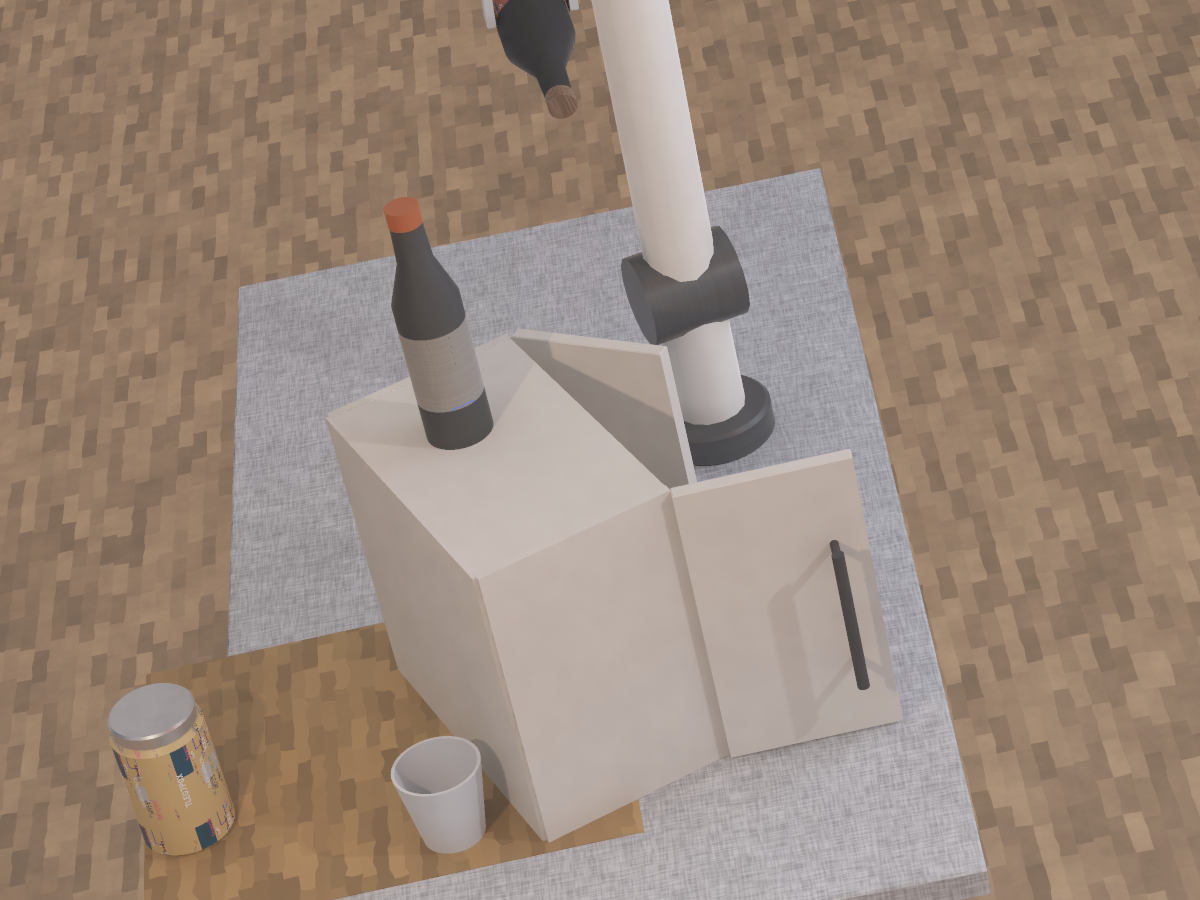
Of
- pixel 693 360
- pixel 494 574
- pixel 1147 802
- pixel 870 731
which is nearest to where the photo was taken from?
pixel 494 574

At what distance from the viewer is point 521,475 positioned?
309.1 cm

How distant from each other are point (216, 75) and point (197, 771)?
3.347 m

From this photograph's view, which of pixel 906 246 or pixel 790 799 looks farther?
pixel 906 246

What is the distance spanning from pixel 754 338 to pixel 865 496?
32.3 cm

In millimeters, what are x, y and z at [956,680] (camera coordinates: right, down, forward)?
(452, 292, 4598)

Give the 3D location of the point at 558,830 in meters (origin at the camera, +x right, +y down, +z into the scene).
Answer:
(-0.036, 0.329, 3.138)

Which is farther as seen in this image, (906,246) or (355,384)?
(906,246)

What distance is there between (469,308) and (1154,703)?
1.120 metres

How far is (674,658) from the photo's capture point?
3.112 m

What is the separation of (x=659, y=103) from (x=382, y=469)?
0.459 meters

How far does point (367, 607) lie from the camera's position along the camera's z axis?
3.478 meters

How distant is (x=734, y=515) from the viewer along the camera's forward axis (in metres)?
3.038

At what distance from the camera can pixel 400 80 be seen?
622.3cm

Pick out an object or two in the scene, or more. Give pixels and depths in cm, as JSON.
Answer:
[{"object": "cup", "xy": [443, 792], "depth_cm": 310.1}, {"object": "jar", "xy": [170, 769], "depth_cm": 316.1}]

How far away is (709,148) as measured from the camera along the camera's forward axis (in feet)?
19.109

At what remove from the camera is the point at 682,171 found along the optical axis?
11.123ft

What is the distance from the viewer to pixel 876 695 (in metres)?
3.158
